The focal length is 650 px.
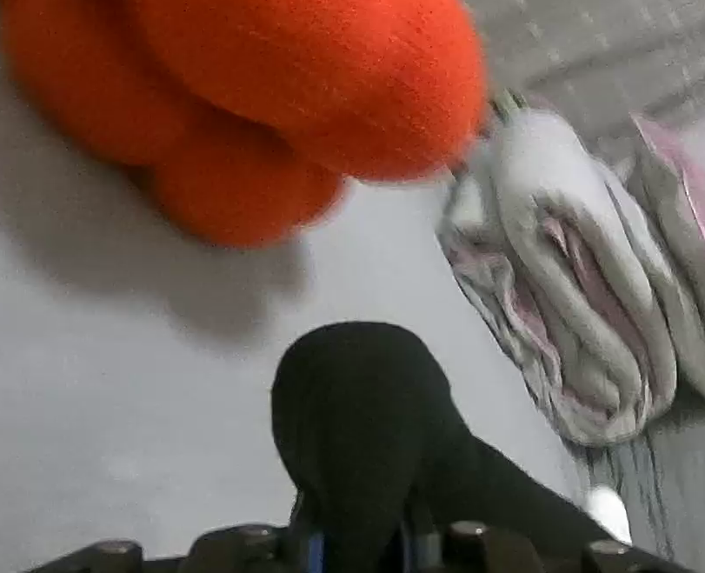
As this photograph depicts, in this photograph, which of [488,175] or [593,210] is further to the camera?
[488,175]

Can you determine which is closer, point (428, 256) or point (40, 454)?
point (40, 454)

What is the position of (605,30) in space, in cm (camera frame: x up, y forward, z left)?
(90.3, 204.3, -86.7)

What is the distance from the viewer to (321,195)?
1.667 feet

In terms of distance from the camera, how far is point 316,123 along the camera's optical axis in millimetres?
347

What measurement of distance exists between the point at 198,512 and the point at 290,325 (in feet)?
0.668

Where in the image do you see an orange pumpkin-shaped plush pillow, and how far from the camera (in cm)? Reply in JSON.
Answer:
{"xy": [226, 12], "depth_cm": 27.6}

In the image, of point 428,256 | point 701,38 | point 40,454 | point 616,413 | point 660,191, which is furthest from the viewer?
point 701,38

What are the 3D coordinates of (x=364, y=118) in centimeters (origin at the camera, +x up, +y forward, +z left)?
(9.2, 35.1, -0.6)

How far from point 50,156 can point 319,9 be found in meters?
0.171

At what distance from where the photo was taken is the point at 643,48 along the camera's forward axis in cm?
206.5

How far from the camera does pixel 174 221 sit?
0.418 m

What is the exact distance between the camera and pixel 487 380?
0.856 m

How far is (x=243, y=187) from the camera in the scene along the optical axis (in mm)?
424

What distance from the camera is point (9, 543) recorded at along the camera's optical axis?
20.5 centimetres

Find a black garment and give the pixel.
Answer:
(356, 429)

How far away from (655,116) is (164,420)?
2.338m

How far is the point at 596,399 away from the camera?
1.072 metres

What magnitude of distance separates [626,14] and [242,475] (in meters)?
2.210
